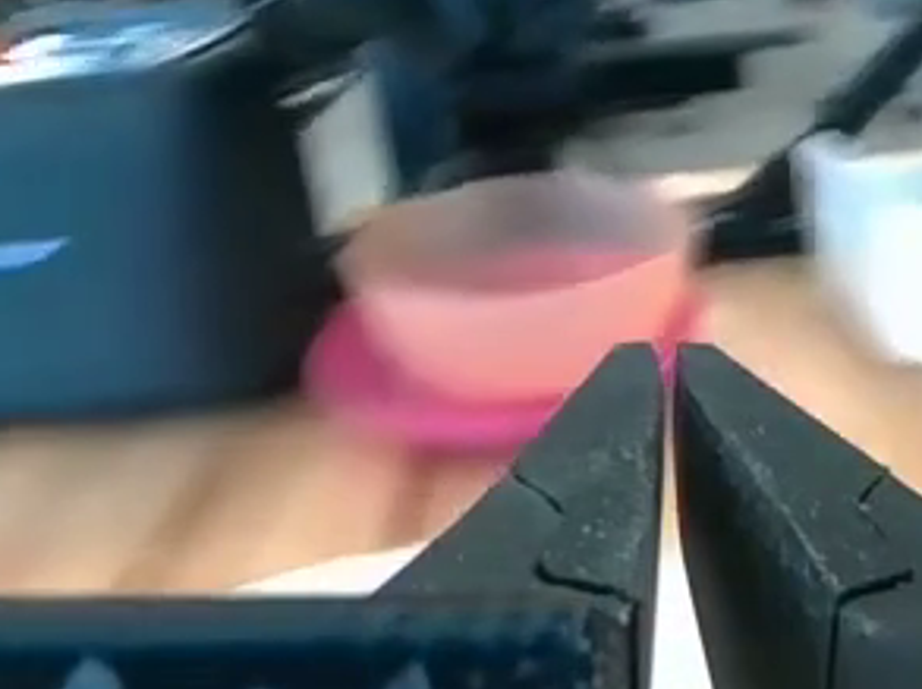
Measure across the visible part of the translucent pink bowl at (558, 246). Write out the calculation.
Actual size ≈ 15.4 cm
Opposite edges: (360, 304), (686, 272)
Apparent size = √((686 − 360)² + (304 − 272)²) = 328 px
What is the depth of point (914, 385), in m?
0.48
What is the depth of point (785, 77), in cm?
101.1
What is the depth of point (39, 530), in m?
0.43
